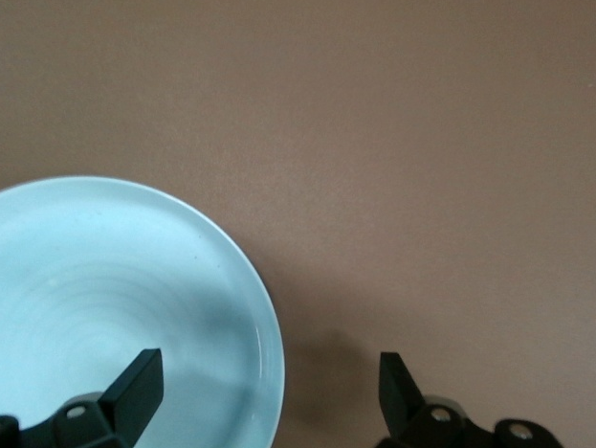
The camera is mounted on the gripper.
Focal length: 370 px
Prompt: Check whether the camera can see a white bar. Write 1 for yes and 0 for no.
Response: 0

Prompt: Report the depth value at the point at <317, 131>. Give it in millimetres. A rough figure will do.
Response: 204mm

